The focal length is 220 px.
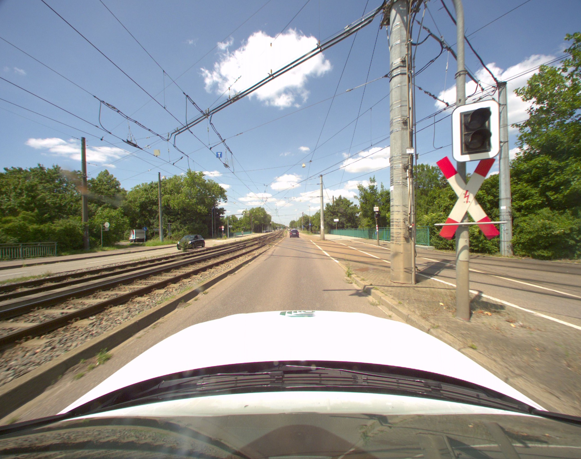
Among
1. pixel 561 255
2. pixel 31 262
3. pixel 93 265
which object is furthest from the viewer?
pixel 31 262

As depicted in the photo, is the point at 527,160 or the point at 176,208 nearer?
the point at 527,160

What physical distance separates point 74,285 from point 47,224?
19.9 m

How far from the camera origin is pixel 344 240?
25692 millimetres

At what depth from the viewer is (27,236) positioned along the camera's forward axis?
58.8ft

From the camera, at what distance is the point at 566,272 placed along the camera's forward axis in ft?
22.9

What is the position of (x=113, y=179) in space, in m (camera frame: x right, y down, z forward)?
(-29.11, -7.76, 34.93)

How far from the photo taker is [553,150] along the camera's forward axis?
33.5 ft

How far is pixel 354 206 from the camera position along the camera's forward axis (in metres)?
60.1

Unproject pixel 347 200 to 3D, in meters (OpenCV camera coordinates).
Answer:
(14.06, -7.31, 58.01)

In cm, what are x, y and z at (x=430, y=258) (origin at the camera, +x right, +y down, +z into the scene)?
(667, 144, 1063)

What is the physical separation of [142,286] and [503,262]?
13.3 metres

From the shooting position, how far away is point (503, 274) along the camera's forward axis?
22.8 feet

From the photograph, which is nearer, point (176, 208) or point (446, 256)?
point (446, 256)

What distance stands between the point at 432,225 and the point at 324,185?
20.0 m

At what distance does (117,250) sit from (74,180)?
48.8 feet

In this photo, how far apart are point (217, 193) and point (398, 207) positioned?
57613 mm

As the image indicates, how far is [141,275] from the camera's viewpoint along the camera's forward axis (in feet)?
24.6

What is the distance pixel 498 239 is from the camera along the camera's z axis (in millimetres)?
11030

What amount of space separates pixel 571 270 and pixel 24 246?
31.1 meters

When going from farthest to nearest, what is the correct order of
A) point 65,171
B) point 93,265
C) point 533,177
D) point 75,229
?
1. point 65,171
2. point 75,229
3. point 93,265
4. point 533,177

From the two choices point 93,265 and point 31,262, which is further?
point 31,262

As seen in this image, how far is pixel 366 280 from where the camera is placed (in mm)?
5833
